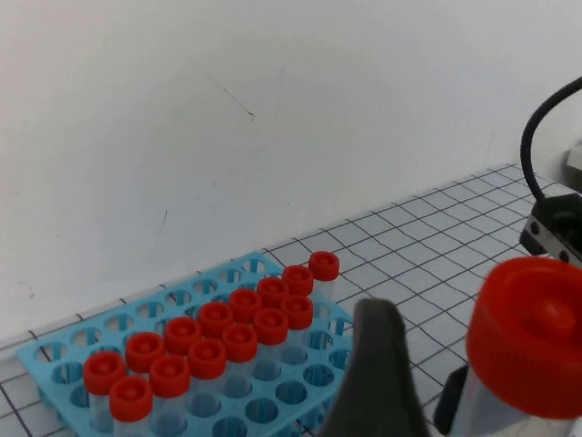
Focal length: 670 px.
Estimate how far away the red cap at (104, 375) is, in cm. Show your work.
True size ≈ 3.2 cm
Edges: (104, 352), (104, 395)
Size in the image = 395 - 352 = 43 px
Distance from the camera = focal length * true size / size in the image = 670 * 3.2 / 43 = 49.9 cm
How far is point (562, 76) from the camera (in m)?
1.139
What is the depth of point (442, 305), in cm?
78.2
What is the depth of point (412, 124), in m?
0.935
